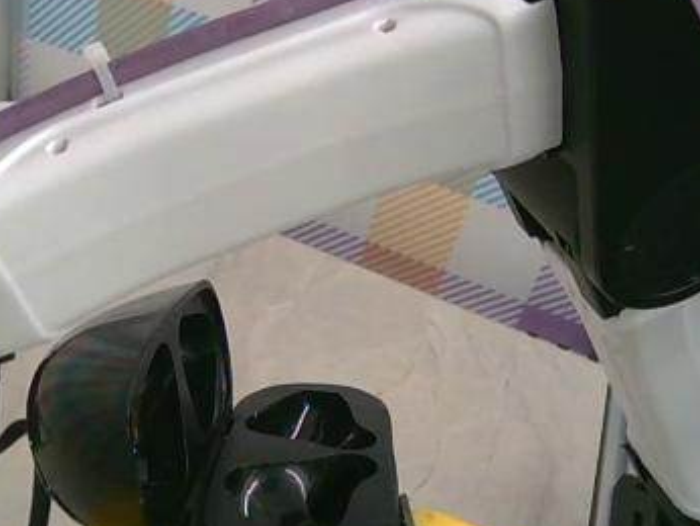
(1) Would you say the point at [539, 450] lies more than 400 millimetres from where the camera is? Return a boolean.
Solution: True
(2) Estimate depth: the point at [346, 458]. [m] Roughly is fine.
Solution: 0.10
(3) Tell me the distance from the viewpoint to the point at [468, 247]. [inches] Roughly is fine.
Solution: 32
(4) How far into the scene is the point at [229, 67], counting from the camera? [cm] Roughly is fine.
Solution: 21
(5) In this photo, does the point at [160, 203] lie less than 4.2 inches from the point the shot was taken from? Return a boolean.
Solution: False
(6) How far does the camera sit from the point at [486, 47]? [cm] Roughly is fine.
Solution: 21
